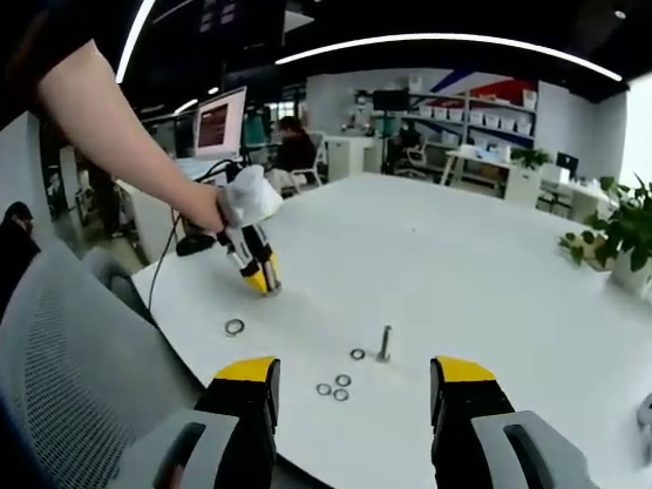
Query: Please identify which of the surface at (534,172) and the large washer at pixel (235,326) is nearest the camera.
Result: the large washer at pixel (235,326)
Query: What distance is the stud at pixel (384,344) from the camera at? Use metres.
Result: 0.28m
Query: closer one? the surface at (358,99) / the surface at (392,387)
Result: the surface at (392,387)
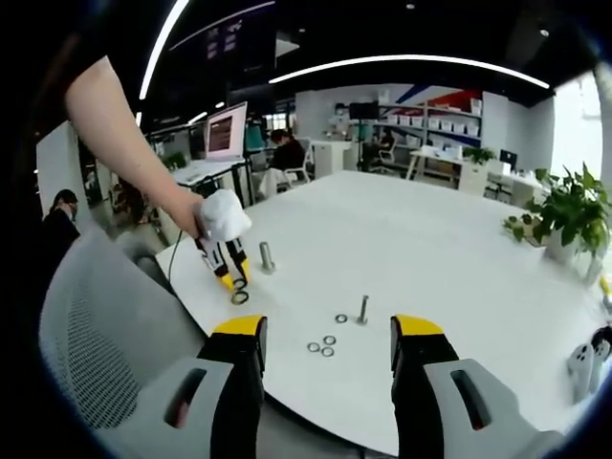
Query: Please identify which of the table at pixel (429,249) and the dark washer at pixel (239,297) is nearest the camera.
Result: the dark washer
Query: What distance is the surface at (317,132) from the camera at? Use metres.
Result: 5.94m
Query: closer one? the surface at (296,129) / the surface at (242,324)
Result: the surface at (242,324)
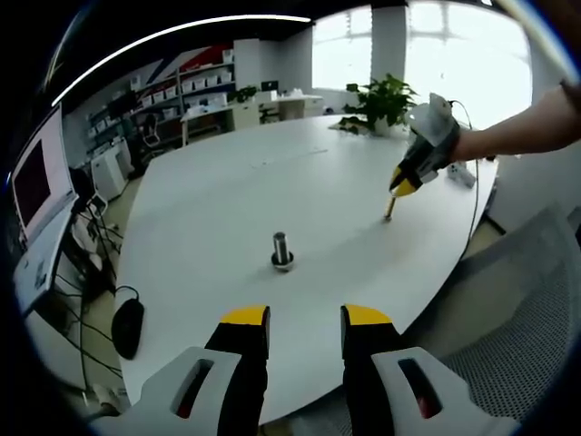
Query: Please identify which of the potted plant at pixel (386,100) and the white oval table at pixel (218,201) is nearest the camera.
Result: the white oval table
Query: What distance is the surface at (325,274) from the camera at? Use metres.
Result: 0.30m
Query: closer one? the short metal threaded stud at pixel (281,250) / the surface at (281,67)
Result: the short metal threaded stud at pixel (281,250)
